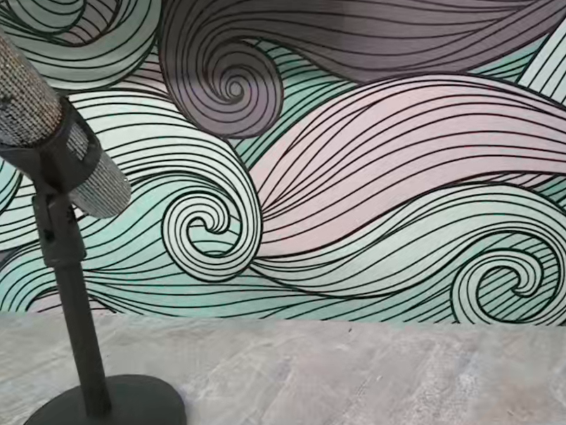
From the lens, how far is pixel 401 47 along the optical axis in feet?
1.46

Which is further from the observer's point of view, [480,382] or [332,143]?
[332,143]

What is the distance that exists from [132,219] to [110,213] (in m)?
0.17

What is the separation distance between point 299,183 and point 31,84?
273 mm

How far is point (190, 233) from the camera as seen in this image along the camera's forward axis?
0.54 m

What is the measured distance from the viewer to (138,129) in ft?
1.66

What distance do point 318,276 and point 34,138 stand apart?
316 millimetres

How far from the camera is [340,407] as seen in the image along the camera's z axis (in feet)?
1.15

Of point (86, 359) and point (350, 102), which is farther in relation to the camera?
point (350, 102)

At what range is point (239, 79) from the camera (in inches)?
18.84

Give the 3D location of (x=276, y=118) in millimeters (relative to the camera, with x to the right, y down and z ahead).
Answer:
(-4, -87, 485)

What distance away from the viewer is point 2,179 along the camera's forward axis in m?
0.56

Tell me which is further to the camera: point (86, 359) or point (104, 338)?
point (104, 338)

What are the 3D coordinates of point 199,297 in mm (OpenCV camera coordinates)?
(-95, 94, 556)

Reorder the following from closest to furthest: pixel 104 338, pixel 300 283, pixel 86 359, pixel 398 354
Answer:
pixel 86 359
pixel 398 354
pixel 104 338
pixel 300 283

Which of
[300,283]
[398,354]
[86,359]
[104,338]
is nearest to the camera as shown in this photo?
[86,359]

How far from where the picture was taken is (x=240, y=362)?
409 millimetres

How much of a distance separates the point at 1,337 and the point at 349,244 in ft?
1.16

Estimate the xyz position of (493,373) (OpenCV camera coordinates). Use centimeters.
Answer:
(17.5, 12.4, 37.1)

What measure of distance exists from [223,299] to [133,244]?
0.383 feet

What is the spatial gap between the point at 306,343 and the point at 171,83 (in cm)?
27.4

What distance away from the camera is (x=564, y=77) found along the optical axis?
1.418 feet

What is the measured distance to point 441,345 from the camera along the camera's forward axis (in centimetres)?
40.2
